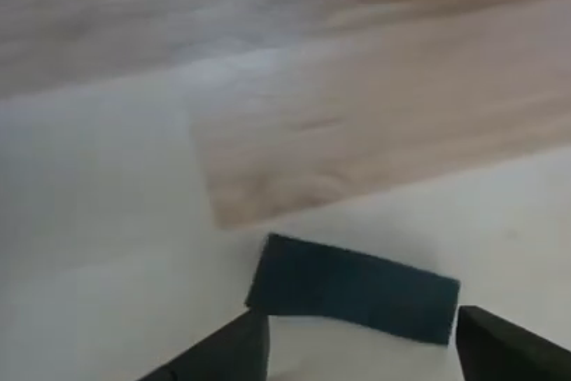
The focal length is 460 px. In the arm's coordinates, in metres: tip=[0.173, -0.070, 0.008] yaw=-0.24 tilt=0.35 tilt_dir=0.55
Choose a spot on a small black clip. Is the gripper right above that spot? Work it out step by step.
Small black clip: at (351, 290)
Where the gripper would land: (347, 309)
Offset right in the image ≈ 0.001 m
Offset up in the image ≈ 0.004 m
Image right, in the arm's axes = (cos(yaw), sin(yaw)) = (cos(-0.24), sin(-0.24)) = (0.971, -0.238)
Image up, in the arm's axes = (-sin(yaw), cos(yaw)) = (0.238, 0.971)
Move = offset right × image right + offset up × image up = 0.001 × (0.971, -0.238) + 0.004 × (0.238, 0.971) = (0.002, 0.004) m
Target = tip + move = (0.173, -0.070) + (0.002, 0.004) = (0.175, -0.066) m
Distance to move = √(0.002² + 0.004²) = 0.004 m
Lined up (within 0.02 m)? 0.004 < 0.02, so yes
